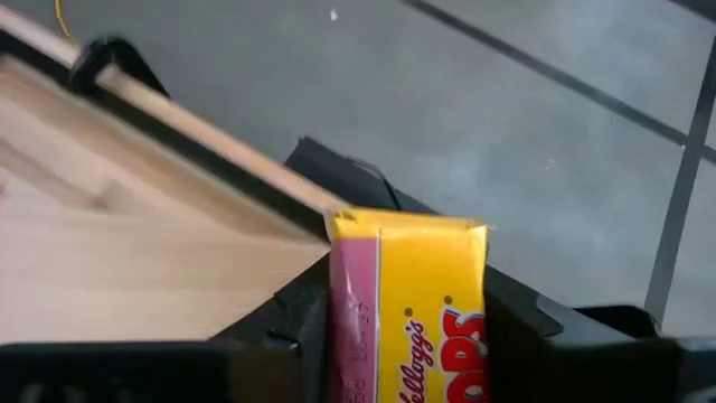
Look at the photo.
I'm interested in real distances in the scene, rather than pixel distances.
The distance from point (562, 374) to point (680, 171) is 193.1 cm.
The distance between the lens and point (680, 171) is 149.3 cm.
Looking at point (562, 374) and point (121, 63), the camera sits closer to point (562, 374).
The Euclidean distance from point (603, 311) to point (121, 63) measures 56.6 cm.
Point (576, 185) appears at a camera distance of 141.4 cm.
From where the picture was taken, point (603, 311) is about 37.0 cm away.
For point (536, 180) versus point (262, 316), the deeper object is point (536, 180).
The segment joining point (536, 180) and point (262, 316) has a length of 149.9 cm.
